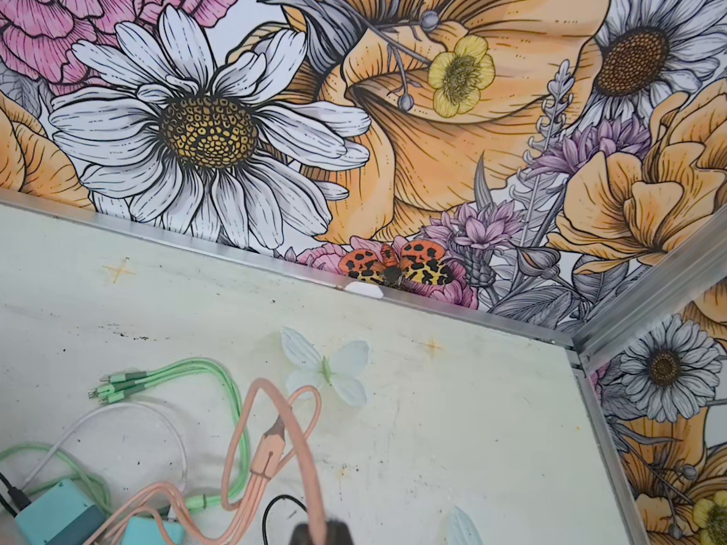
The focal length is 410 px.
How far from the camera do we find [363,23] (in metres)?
0.37

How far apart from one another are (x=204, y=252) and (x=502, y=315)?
16.85 inches

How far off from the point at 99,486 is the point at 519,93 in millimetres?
488

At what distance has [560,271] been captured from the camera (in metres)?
0.57

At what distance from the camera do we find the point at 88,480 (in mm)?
293

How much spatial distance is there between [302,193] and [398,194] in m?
0.11

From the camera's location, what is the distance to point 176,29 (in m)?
0.37

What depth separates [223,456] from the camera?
13.70 inches

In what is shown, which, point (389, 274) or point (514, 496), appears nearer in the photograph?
point (514, 496)

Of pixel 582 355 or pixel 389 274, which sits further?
pixel 582 355

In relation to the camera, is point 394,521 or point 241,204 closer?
point 394,521

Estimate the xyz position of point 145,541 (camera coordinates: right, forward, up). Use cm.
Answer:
(-15.6, 26.6, -18.0)

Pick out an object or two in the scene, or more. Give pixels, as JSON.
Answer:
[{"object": "pink cable", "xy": [305, 463]}]

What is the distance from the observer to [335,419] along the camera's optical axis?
1.344 feet

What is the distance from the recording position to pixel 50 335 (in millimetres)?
364

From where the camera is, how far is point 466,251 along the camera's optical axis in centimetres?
54.6

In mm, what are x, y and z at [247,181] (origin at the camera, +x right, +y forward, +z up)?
(-138, 476, 96)

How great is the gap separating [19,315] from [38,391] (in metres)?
0.09
